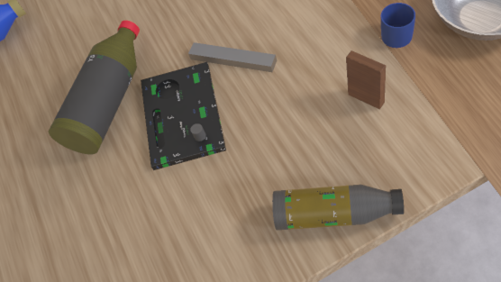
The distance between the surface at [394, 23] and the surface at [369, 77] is 157 millimeters.
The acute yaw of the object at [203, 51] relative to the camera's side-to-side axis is 19 degrees.
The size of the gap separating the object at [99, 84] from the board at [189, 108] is 12 millimeters.
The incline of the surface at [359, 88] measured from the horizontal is 90 degrees.
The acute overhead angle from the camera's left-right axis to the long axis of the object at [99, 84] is 74 degrees.
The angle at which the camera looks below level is 57 degrees.
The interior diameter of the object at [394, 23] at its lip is 44 millimeters.
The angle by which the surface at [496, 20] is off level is 0 degrees.
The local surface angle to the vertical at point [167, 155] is 90 degrees.
